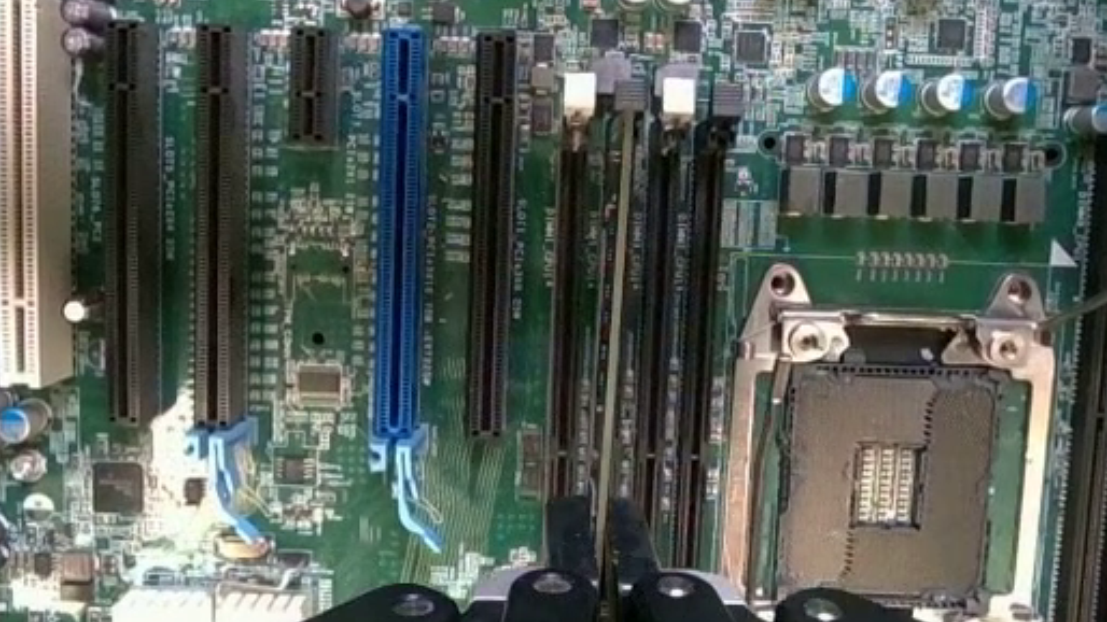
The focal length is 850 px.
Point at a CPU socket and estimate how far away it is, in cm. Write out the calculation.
Location: (894, 465)
Endpoints: (731, 442), (1044, 464)
Apparent size = √((1044 - 731)² + (464 - 442)²) = 314 px
True size ≈ 7.5 cm
Distance from the camera = focal length × true size / apparent size = 850 × 7.5 / 314 = 20.3 cm
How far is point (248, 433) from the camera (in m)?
0.196
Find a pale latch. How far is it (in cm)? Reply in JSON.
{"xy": [580, 93], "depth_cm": 17.6}
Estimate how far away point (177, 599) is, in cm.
19.5
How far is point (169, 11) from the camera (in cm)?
18.9
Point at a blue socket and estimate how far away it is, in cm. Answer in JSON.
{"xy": [403, 231], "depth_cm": 18.7}
